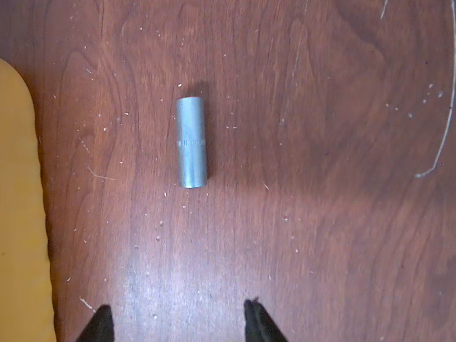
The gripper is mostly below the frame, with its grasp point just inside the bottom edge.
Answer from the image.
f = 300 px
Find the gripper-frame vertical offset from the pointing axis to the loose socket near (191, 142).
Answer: Go 2 cm up.
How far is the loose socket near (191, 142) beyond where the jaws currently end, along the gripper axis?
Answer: 9 cm ahead.
